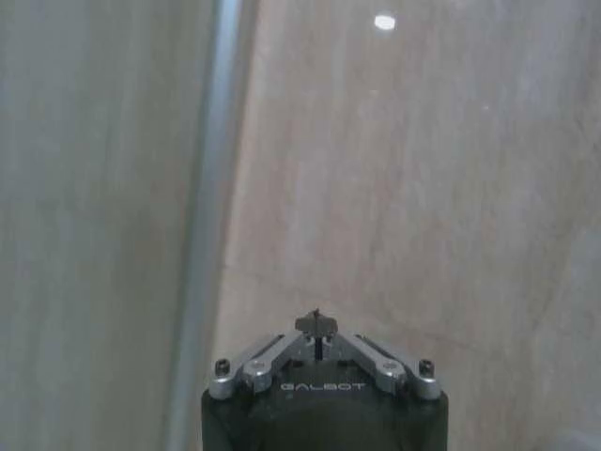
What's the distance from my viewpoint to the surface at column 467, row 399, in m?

0.339 meters

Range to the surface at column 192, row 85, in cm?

36.1 centimeters

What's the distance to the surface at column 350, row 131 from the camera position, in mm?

373 millimeters

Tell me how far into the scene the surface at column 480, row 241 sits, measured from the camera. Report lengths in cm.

33.9 centimeters

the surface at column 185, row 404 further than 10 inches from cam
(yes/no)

Yes

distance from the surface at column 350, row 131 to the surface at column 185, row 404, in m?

0.329 meters

